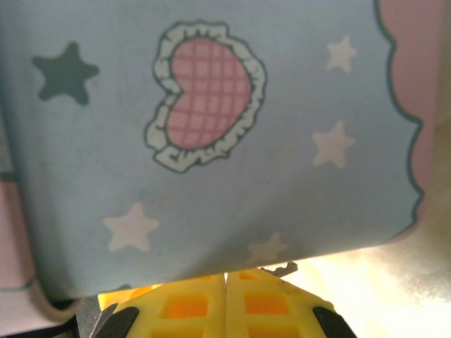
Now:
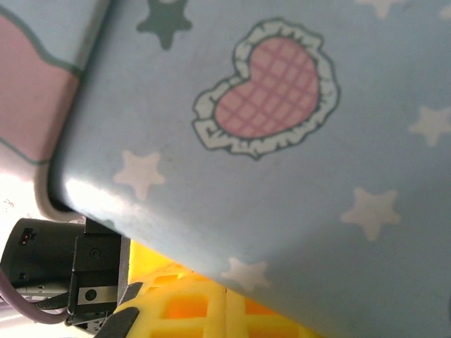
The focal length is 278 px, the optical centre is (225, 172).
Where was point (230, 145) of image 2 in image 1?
moved
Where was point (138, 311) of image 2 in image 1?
on the gripper
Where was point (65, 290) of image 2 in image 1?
out of view
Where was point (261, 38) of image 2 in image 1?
moved
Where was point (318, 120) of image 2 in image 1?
moved
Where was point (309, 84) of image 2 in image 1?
moved
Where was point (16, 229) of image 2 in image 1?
out of view
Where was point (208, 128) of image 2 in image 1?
moved
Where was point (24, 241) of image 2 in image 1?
out of view
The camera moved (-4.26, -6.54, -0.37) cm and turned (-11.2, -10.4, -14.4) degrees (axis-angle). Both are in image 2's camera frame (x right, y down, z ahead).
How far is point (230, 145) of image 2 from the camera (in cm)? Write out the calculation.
Same point in image 1: it moved, so can't triangulate
Depth by eye ≈ 5.3 cm
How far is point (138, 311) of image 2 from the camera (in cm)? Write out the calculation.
Same point in image 1: it moves with the camera, so can't triangulate
Depth by eye ≈ 6.3 cm
